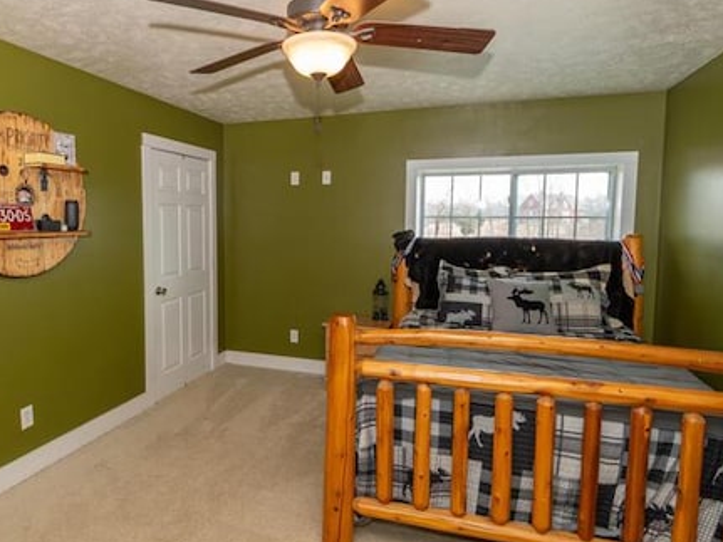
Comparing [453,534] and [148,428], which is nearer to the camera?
[453,534]

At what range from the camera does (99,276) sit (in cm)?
299

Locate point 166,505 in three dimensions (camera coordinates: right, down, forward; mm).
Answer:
(-952, 1144, 2304)

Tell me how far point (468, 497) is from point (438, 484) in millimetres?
121

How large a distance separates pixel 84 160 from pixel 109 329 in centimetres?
111

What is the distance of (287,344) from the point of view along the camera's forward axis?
4.48 m

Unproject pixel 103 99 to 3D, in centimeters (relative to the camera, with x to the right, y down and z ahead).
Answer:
(-165, -109, 293)

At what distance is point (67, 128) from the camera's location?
105 inches

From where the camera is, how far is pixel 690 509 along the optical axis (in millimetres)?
1831

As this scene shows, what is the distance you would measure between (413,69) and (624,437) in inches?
86.7

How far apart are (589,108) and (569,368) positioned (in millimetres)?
2194

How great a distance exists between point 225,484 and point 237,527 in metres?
0.38

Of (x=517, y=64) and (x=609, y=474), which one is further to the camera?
(x=517, y=64)

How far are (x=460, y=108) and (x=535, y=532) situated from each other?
2997 millimetres

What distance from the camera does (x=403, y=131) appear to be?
4.07 m

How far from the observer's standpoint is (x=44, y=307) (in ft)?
8.46

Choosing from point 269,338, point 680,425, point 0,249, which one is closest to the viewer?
point 680,425

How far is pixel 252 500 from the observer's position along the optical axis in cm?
240

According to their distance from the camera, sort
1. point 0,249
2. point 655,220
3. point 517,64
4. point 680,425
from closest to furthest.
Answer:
point 680,425
point 0,249
point 517,64
point 655,220

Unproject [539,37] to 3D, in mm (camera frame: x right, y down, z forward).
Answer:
(862, -1158, 2580)

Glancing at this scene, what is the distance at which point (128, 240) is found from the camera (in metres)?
3.23

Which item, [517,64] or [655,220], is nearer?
[517,64]

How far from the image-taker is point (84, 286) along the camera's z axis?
287 cm
